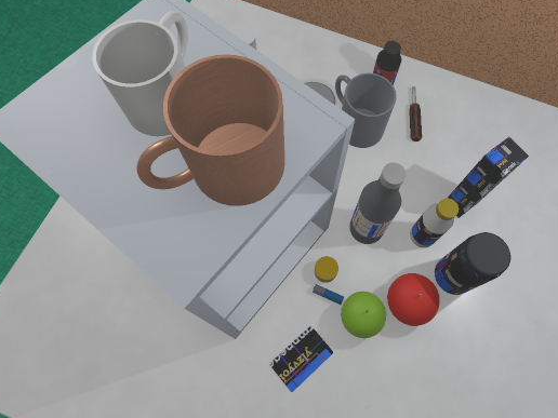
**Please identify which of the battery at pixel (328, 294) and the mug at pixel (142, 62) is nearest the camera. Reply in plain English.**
The mug, it seems.

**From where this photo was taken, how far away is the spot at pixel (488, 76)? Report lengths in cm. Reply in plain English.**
Around 106.5 cm.

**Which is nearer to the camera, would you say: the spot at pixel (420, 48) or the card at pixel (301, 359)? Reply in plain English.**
Closer: the card at pixel (301, 359)

